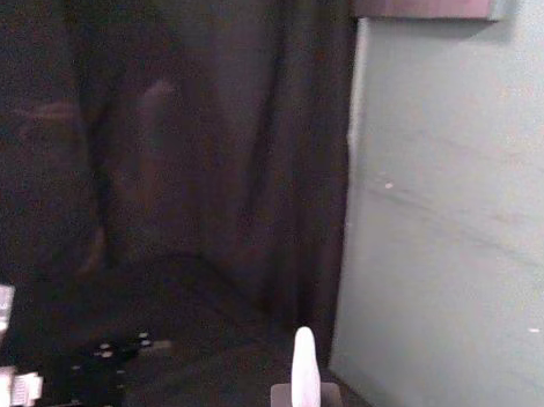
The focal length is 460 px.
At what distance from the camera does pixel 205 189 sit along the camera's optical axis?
0.930 metres

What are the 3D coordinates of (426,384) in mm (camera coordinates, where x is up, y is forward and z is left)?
(-364, 892, -311)

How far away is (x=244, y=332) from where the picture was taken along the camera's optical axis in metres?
0.729

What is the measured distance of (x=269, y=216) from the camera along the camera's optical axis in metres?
0.972

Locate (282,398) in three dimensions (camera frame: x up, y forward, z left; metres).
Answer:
(-0.063, 0.143, -0.004)

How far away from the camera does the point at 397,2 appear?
2.500 ft

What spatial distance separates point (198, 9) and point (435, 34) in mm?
399

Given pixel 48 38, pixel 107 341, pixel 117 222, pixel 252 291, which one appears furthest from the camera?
pixel 252 291

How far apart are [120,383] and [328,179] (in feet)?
1.966

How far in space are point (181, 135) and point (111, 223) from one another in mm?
219

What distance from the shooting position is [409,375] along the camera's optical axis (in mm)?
926

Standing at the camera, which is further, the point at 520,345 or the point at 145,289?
the point at 145,289

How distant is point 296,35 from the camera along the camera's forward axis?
0.850 m

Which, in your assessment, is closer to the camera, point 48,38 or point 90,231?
point 48,38

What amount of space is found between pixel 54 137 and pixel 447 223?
69.1 cm

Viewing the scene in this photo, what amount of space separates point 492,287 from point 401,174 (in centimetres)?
25.8

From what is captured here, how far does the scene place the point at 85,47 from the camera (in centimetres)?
74.6

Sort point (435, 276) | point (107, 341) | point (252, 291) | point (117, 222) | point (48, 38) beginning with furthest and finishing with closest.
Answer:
point (252, 291) → point (117, 222) → point (435, 276) → point (48, 38) → point (107, 341)

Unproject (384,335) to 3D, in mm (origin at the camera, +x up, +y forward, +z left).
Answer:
(-285, 963, -243)

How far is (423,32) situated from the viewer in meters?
0.774

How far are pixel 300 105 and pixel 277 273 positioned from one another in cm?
37.6

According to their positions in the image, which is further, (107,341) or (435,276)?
(435,276)

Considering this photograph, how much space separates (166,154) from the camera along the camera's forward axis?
878 millimetres
